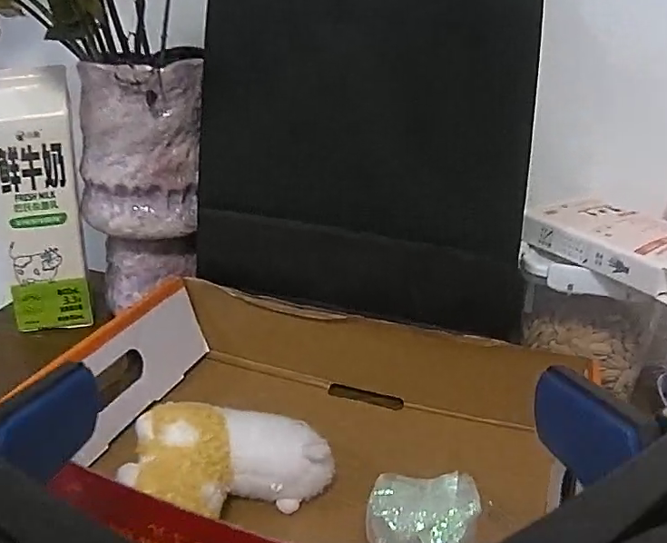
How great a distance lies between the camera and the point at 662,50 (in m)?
0.477

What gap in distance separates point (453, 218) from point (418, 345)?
0.096 m

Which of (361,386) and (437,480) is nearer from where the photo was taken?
(437,480)

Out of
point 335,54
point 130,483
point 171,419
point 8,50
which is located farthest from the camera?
point 8,50

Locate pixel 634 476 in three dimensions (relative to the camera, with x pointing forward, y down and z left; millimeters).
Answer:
(73, 25, -36)

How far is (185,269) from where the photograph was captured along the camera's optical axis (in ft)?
1.938

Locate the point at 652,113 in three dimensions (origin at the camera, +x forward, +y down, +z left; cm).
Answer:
(50.0, -12.5, -26.3)

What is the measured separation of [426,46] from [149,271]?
1.016ft

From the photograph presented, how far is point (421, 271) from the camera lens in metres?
0.491

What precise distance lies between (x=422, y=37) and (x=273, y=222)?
7.20 inches

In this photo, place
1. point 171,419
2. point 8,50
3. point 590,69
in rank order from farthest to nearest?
1. point 8,50
2. point 590,69
3. point 171,419

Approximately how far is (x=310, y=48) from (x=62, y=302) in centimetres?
32.2

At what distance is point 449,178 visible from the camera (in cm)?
45.8

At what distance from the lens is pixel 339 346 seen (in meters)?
0.514

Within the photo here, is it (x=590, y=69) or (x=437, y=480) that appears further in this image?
(x=590, y=69)

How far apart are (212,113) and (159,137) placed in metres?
0.052

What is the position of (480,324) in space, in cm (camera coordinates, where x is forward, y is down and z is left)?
(48.8, 4.0, -10.8)

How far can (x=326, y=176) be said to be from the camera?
0.493m

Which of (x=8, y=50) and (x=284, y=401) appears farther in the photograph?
(x=8, y=50)

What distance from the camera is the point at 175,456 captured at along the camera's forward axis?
36.8cm

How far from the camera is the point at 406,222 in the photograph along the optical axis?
1.583ft

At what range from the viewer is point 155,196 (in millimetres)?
542

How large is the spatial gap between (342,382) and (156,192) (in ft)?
0.706
